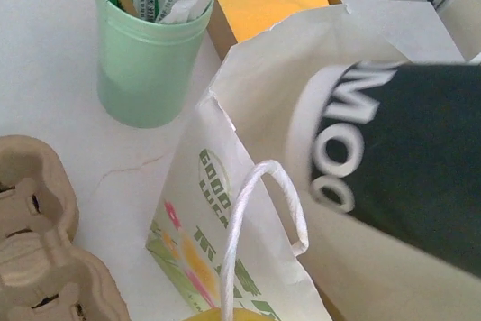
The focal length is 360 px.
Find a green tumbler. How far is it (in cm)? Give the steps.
Pixel: (146, 59)
Edge pixels: (98, 48), (192, 71)
Span in the image = sqrt((192 - 98)^2 + (71 - 48)^2) = 97 px
Physical span: about 9.5 cm
Depth = focal length * physical span / span in the image = 360 * 9.5 / 97 = 35.3 cm
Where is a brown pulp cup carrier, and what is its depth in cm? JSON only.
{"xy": [42, 313], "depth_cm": 29.1}
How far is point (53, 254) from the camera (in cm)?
27.6
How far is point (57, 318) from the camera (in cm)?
29.3
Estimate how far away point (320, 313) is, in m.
0.133
